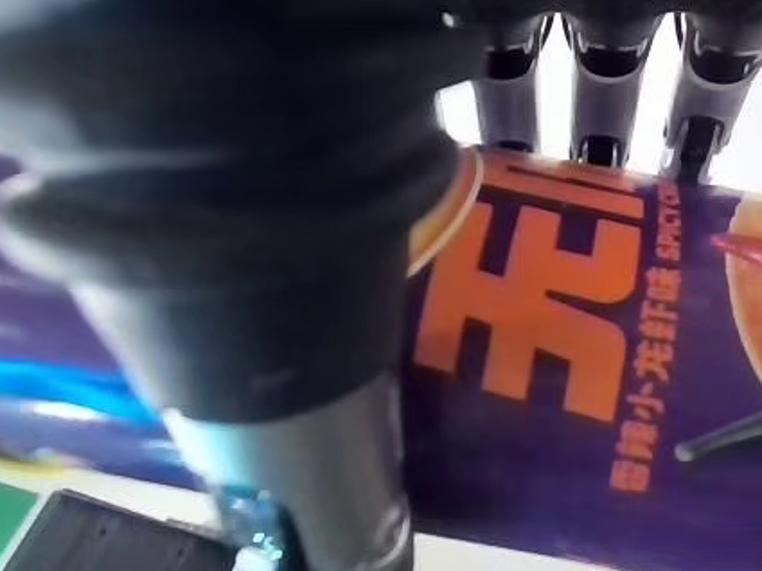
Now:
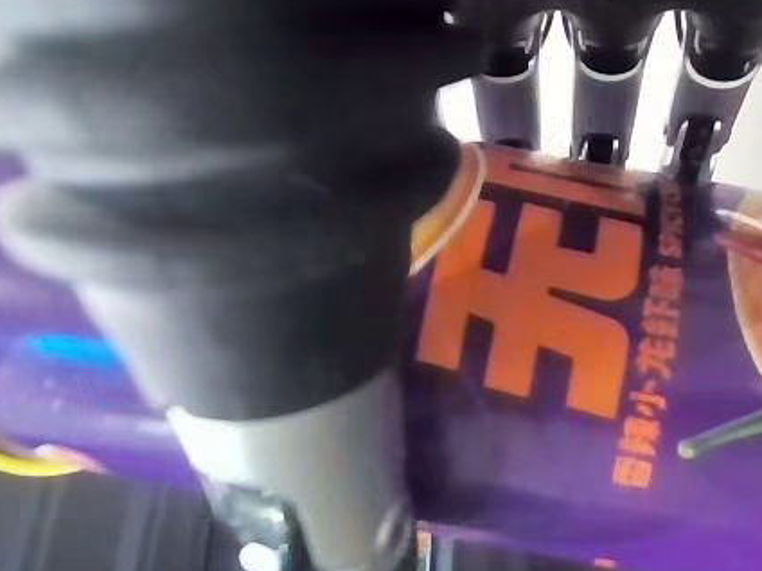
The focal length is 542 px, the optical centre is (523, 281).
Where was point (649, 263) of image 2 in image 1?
moved
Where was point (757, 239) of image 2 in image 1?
moved
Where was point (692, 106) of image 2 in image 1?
on the gripper
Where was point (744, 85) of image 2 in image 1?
on the gripper
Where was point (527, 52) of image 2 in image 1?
on the gripper
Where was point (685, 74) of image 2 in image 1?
on the gripper
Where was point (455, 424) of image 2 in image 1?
moved
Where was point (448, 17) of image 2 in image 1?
on the gripper
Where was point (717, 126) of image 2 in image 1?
on the gripper
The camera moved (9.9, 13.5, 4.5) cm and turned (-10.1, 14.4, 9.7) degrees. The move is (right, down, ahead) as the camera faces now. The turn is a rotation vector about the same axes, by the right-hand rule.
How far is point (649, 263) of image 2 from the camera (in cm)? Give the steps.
In image 1: it moved, so can't triangulate
Estimated depth ~ 9.5 cm
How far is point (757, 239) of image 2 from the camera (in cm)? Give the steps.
In image 1: it moved, so can't triangulate
Estimated depth ~ 9.8 cm
